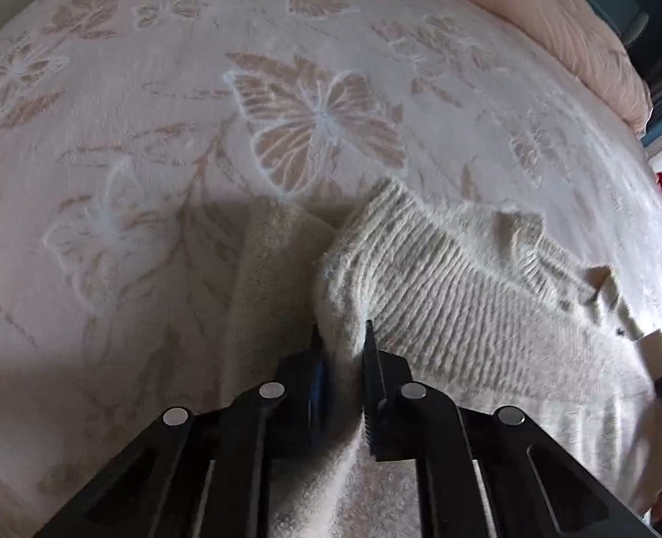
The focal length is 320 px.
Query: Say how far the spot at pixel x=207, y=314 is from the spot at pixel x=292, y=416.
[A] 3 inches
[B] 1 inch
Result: [A]
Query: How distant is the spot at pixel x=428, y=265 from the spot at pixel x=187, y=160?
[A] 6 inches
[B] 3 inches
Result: [A]
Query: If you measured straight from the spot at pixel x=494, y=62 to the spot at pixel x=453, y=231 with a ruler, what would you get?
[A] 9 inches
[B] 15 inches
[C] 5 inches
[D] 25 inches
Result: [B]
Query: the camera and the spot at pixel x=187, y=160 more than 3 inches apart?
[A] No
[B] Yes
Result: [B]
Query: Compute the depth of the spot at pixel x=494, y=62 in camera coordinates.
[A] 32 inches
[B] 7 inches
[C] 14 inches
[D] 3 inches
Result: [C]
